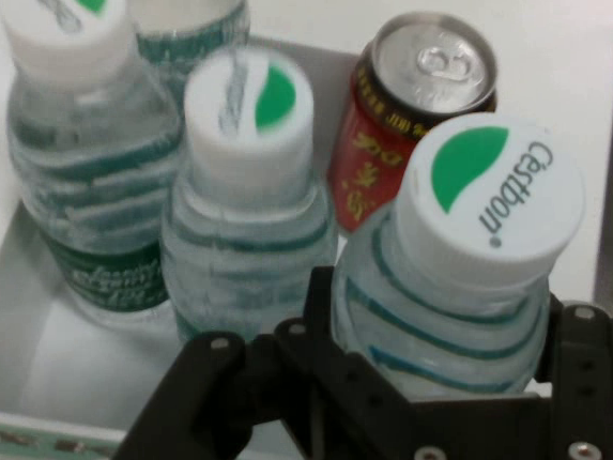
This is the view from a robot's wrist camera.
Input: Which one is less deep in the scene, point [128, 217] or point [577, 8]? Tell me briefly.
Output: Point [128, 217], I think.
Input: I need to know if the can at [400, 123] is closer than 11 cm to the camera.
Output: no
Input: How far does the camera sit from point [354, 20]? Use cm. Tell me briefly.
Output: About 43.2 cm.
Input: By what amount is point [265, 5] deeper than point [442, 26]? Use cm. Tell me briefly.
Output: My estimate is 14.9 cm.
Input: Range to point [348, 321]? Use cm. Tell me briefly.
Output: The camera is 15.2 cm from point [348, 321].
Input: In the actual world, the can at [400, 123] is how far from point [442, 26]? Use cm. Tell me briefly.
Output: 5.1 cm
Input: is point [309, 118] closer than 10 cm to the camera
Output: no
